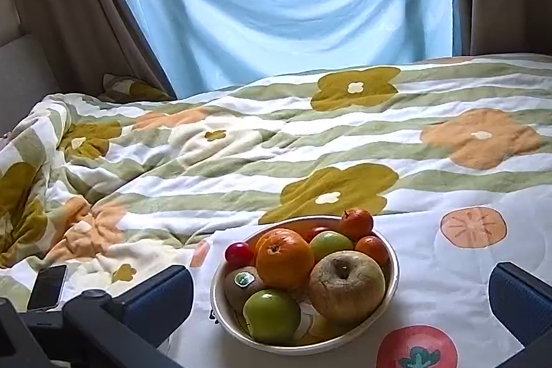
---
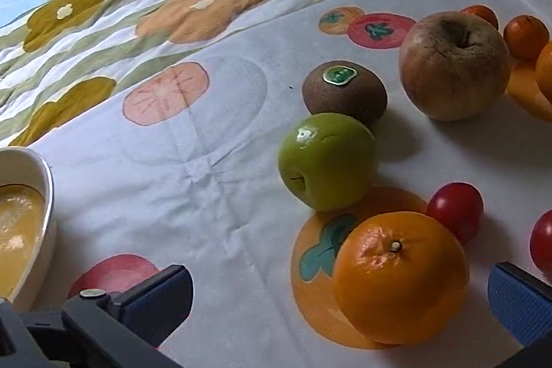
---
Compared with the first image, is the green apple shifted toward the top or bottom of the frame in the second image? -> top
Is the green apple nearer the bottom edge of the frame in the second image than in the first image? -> no
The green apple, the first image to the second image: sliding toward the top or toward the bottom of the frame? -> toward the top
